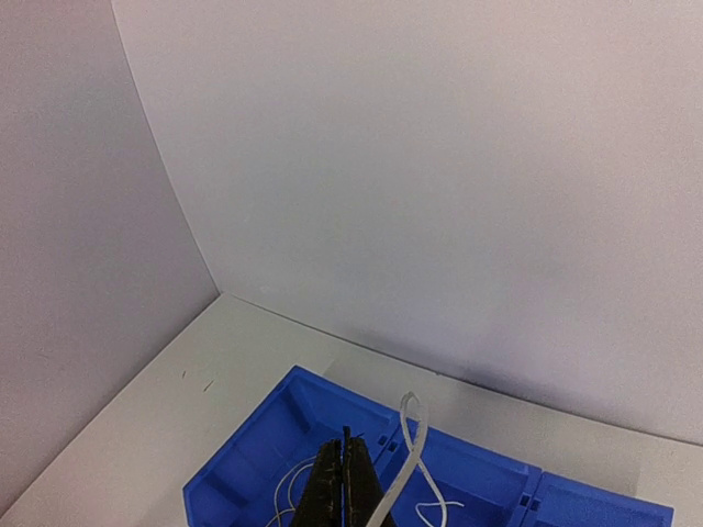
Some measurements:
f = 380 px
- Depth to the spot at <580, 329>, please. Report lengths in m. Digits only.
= 0.355
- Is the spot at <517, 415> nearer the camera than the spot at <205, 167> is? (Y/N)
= Y.
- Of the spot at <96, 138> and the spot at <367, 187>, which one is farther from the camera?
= spot at <96, 138>
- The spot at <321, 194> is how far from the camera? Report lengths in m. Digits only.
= 0.450
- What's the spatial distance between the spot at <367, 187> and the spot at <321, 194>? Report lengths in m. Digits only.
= 0.069
